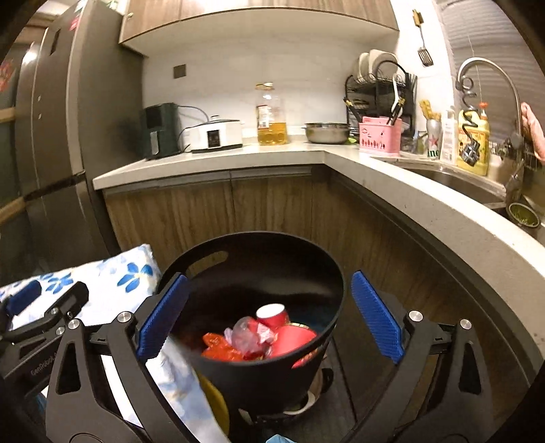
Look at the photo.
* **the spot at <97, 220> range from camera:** 68.6cm
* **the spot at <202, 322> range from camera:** 30.3cm
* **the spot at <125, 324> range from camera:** 6.2cm
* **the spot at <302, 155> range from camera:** 69.6cm
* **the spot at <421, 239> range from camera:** 26.6cm
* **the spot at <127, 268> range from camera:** 37.2cm
